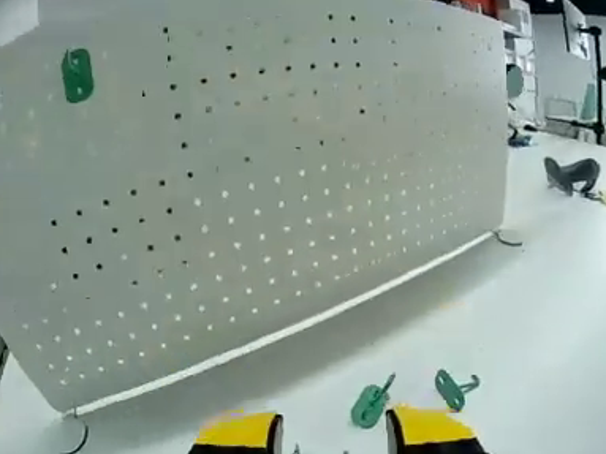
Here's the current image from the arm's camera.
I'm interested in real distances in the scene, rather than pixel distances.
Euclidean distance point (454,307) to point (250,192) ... 268 millimetres.
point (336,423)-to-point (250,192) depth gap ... 52 millimetres.
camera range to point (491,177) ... 464 millimetres.
